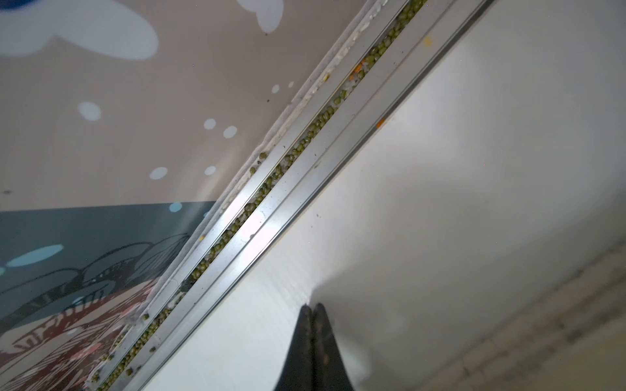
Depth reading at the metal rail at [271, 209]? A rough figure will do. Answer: 6 inches
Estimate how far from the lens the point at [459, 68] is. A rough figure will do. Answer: 3 inches
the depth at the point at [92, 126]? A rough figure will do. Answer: 3 inches
